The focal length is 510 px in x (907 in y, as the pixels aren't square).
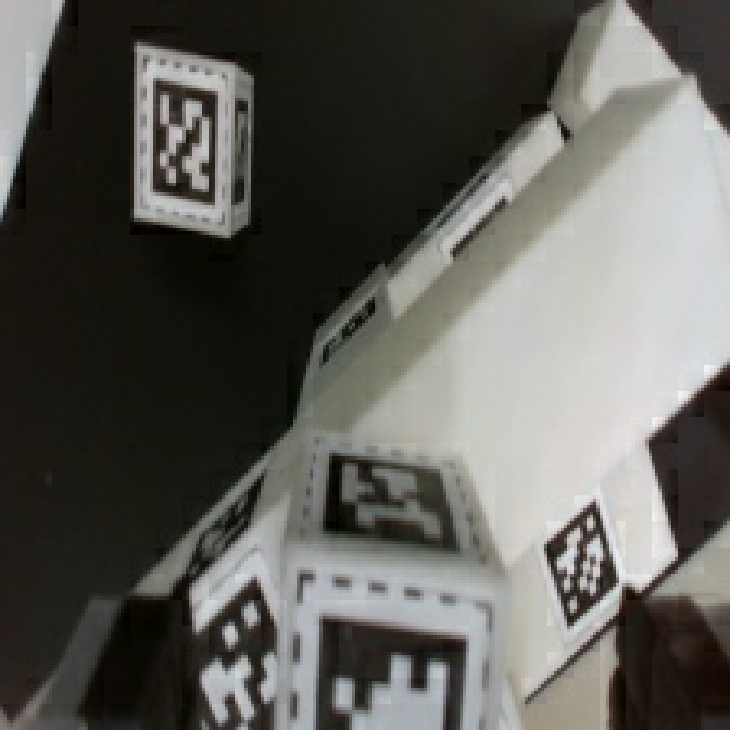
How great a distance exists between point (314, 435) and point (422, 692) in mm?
36

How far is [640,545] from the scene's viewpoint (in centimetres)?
19.2

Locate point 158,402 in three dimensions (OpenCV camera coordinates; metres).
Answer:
(-0.083, 0.010, 0.203)

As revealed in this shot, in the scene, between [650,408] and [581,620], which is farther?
[581,620]

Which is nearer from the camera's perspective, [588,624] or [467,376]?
[467,376]

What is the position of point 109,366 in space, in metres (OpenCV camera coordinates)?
(-0.101, 0.002, 0.201)

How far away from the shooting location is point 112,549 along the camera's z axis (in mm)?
210

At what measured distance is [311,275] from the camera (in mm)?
198

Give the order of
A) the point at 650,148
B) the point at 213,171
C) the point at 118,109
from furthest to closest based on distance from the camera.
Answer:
the point at 118,109 > the point at 213,171 > the point at 650,148

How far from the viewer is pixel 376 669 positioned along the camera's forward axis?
0.068 meters

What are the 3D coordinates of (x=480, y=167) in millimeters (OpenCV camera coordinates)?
(42, -40, 193)

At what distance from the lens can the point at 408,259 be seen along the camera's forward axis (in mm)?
171

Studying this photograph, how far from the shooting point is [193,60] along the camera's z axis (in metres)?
0.159

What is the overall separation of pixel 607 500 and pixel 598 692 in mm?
55

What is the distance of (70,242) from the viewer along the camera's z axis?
195 mm

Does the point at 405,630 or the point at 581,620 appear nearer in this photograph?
the point at 405,630

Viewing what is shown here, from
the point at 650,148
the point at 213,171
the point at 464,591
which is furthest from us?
the point at 213,171

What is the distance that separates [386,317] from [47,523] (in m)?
0.157

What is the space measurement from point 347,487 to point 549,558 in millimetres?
134

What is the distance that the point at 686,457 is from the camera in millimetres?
207

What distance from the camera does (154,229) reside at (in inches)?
7.67

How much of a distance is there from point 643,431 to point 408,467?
0.151ft

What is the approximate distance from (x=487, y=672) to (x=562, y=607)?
0.143 metres
